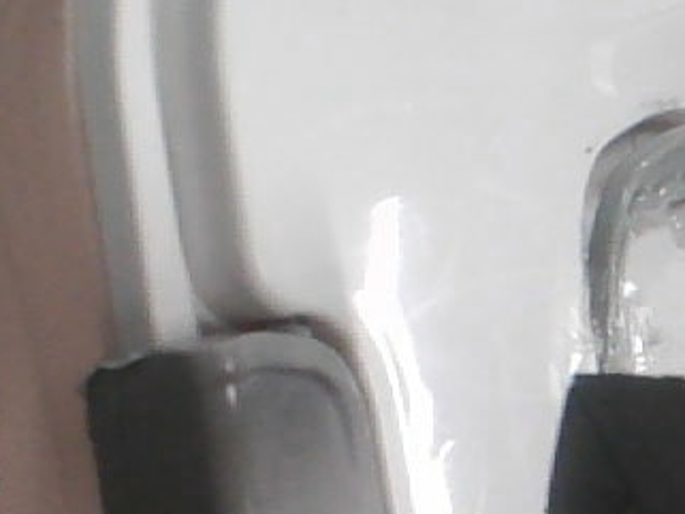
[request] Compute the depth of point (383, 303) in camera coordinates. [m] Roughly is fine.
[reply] 0.15 meters
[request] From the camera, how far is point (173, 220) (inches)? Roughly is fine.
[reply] 5 inches
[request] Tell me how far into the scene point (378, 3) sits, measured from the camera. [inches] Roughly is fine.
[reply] 6 inches
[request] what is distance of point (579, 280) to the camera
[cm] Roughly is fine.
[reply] 19 centimeters
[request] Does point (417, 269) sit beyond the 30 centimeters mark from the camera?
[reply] No
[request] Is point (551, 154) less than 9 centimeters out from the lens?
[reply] No
